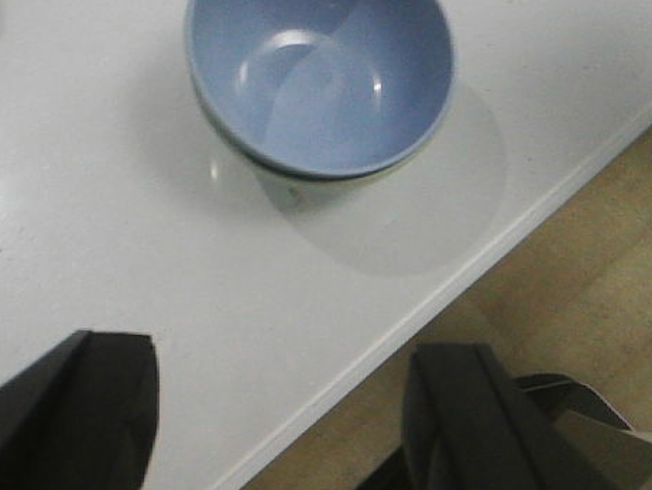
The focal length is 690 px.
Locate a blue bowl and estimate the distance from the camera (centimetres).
x=321, y=48, 39.3 centimeters
